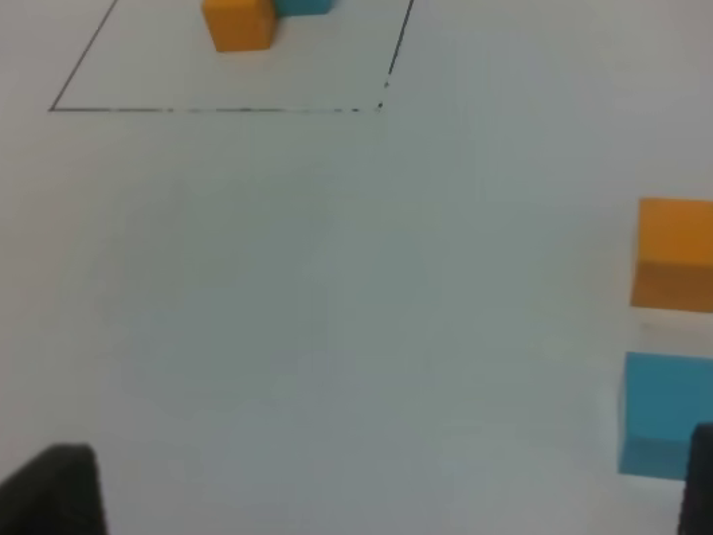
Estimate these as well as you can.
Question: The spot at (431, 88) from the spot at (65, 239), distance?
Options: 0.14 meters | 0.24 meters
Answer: 0.24 meters

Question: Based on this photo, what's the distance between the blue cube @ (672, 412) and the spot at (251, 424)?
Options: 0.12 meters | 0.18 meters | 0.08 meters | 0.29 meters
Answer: 0.18 meters

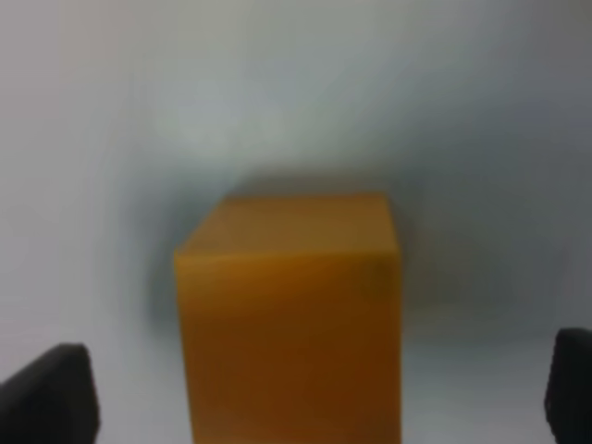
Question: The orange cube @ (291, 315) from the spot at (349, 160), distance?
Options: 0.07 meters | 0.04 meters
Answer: 0.04 meters

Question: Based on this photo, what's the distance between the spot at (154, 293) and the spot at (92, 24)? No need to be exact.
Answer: 0.06 meters.

